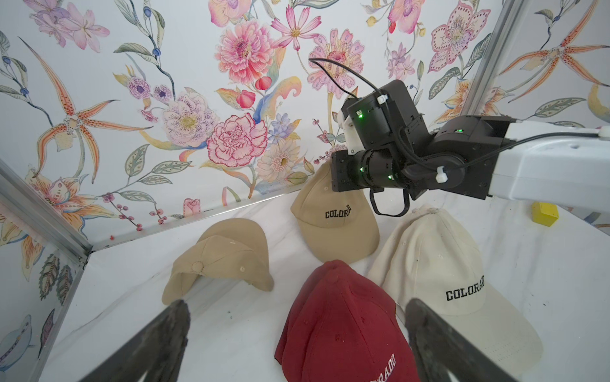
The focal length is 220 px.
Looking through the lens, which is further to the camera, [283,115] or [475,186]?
[283,115]

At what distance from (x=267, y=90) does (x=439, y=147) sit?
39.4cm

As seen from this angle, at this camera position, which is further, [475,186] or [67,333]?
[67,333]

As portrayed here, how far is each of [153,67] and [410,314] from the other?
523mm

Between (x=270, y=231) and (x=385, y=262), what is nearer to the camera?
(x=385, y=262)

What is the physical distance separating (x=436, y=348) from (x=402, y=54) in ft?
2.205

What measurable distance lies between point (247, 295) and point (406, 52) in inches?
26.37

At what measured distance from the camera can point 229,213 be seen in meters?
0.586

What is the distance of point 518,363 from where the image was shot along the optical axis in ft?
1.031

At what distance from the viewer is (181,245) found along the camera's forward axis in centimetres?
52.2

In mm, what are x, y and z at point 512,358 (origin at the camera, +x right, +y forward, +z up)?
(287, 318, -217)

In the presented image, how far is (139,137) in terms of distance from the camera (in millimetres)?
462

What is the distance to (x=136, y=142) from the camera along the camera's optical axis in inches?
18.30

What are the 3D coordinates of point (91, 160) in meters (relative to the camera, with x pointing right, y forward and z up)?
(-0.453, 0.453, 0.060)

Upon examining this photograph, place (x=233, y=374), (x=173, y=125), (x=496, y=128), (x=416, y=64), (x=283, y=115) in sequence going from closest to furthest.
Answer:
1. (x=496, y=128)
2. (x=233, y=374)
3. (x=173, y=125)
4. (x=283, y=115)
5. (x=416, y=64)

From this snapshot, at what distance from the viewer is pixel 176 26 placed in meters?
0.381

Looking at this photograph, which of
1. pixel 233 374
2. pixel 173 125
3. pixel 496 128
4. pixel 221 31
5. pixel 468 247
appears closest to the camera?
pixel 496 128

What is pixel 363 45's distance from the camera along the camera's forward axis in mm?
535

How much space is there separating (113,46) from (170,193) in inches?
12.09

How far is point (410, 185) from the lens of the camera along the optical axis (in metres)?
0.270

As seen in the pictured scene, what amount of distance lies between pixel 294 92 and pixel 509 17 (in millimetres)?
611

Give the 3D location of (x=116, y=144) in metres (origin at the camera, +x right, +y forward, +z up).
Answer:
(-0.400, 0.453, 0.092)

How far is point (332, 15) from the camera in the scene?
471mm
